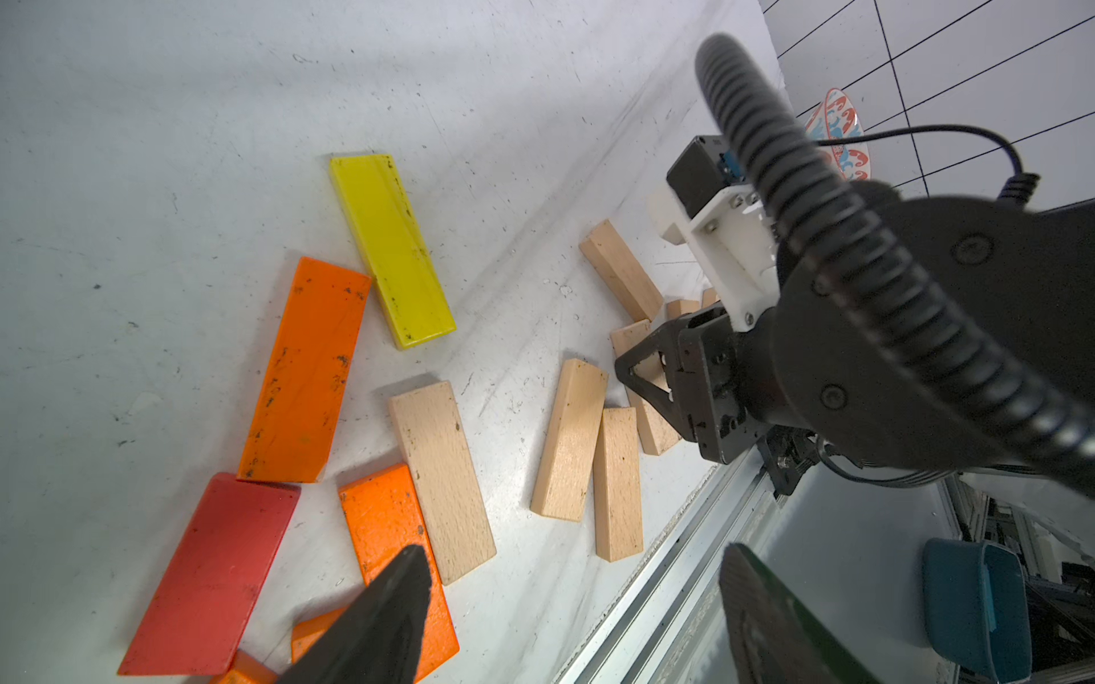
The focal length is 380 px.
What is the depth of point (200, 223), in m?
0.159
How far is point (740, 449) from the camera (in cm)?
19.5
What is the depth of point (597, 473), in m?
0.251
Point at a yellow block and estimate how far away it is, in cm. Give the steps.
Position in the image: (366, 176)
Opposite edges: (362, 256), (420, 234)
Apparent size = sqrt((420 - 362)**2 + (256 - 234)**2) = 62 px
Physical size ~ 2.9 cm
Depth = focal length * physical size / apparent size = 380 * 2.9 / 62 = 17.8 cm
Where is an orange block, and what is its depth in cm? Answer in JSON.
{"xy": [291, 435], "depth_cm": 15.7}
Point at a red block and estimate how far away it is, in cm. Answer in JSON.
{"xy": [207, 592], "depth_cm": 13.8}
